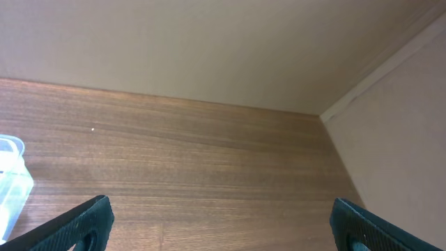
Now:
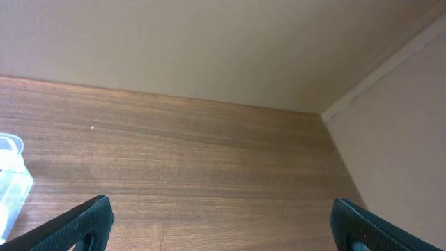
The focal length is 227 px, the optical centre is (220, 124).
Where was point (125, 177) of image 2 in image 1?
[125, 178]
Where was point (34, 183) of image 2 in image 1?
[35, 185]
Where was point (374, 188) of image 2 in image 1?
[373, 189]
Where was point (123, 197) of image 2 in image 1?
[123, 198]
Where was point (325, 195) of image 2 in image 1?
[324, 196]
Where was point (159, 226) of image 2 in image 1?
[159, 227]
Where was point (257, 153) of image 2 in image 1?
[256, 154]
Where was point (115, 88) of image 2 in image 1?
[115, 90]
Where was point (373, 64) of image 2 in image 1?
[372, 65]
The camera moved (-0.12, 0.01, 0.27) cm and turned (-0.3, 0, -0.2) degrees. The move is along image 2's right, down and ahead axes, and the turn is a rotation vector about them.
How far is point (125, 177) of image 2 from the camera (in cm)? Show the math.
In image 1: (125, 178)
Lens distortion: small
With the camera's turn undone = (125, 178) rotated by (0.3, 0, 0.2) degrees = (125, 176)
Shift in y = 176 - 177 = -1 px, too small to triangulate
Depth ≈ 39.1 cm
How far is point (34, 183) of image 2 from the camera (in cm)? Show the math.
In image 1: (35, 185)
Lens distortion: small
With the camera's turn undone = (35, 185) rotated by (0.3, 0, 0.2) degrees = (35, 183)
Shift in x = 35 - 34 = 1 px, too small to triangulate
Depth ≈ 33.9 cm
